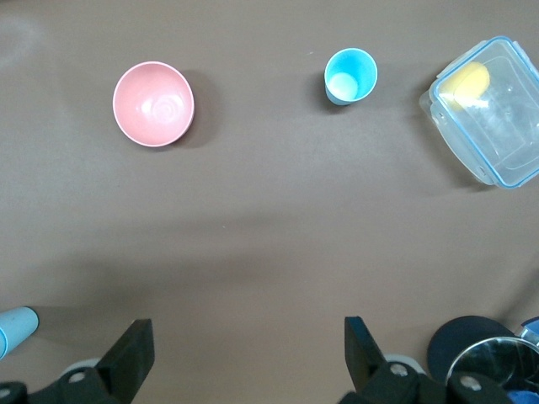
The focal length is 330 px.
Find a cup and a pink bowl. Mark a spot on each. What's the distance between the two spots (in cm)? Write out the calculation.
Cup: at (350, 75), depth ≈ 54.0 cm
Pink bowl: at (152, 100), depth ≈ 56.3 cm
Gap across the image ≈ 34.0 cm
Depth gap = 56.3 - 54.0 = 2.3 cm
Distance = sqrt(gap across the image^2 + depth gap^2) = sqrt(34.0^2 + 2.3^2) = 34.1 cm
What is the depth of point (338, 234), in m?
0.580
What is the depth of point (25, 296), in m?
0.632
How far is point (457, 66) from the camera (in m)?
0.475
